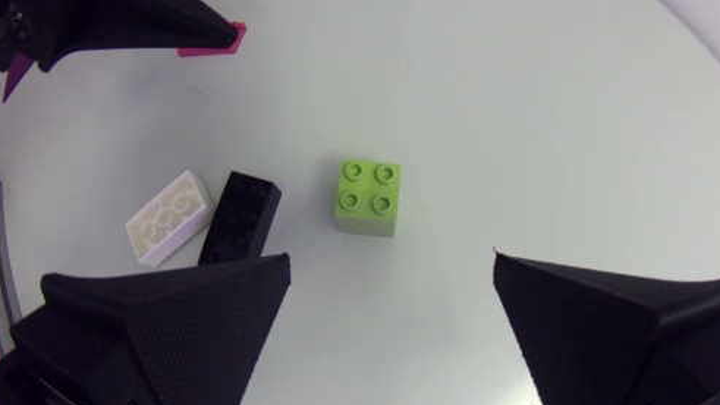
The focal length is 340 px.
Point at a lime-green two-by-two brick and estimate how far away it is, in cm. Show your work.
Location: (370, 200)
Endpoints: (336, 193), (397, 201)
Apparent size = √((397 − 336)² + (201 − 193)²) = 62 px
Physical size ≈ 3.1 cm
Depth = focal length × physical size / apparent size = 340 × 3.1 / 62 = 17.0 cm
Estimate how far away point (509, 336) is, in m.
0.18
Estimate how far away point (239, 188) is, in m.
0.19
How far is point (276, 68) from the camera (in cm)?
24.3
